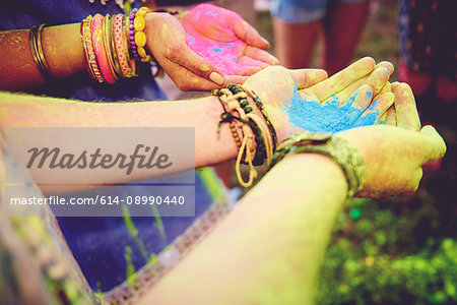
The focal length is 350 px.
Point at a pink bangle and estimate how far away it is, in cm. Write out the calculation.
Location: (101, 49)
Endpoints: (94, 15), (108, 82)
Size in the image = √((108 - 94)² + (82 - 15)²) = 68 px
Real size ≈ 6.7 cm
Distance = focal length × real size / size in the image = 350 × 6.7 / 68 = 34.5 cm
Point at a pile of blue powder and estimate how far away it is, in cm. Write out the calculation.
Location: (327, 115)
Endpoints: (285, 111), (376, 119)
Size in the image = √((376 - 285)² + (119 - 111)²) = 91 px
Real size ≈ 8.8 cm
Distance = focal length × real size / size in the image = 350 × 8.8 / 91 = 33.8 cm
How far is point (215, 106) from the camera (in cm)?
32.7
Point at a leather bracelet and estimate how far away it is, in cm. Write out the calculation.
Location: (329, 150)
Endpoints: (286, 138), (364, 170)
Size in the image = √((364 - 286)² + (170 - 138)²) = 84 px
Real size ≈ 6.0 cm
Distance = focal length × real size / size in the image = 350 × 6.0 / 84 = 25.0 cm
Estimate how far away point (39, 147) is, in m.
0.28
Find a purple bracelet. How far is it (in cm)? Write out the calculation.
Location: (133, 35)
Endpoints: (132, 9), (134, 58)
Size in the image = √((134 - 132)² + (58 - 9)²) = 49 px
Real size ≈ 5.0 cm
Distance = focal length × real size / size in the image = 350 × 5.0 / 49 = 35.7 cm
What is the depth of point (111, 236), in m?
0.37
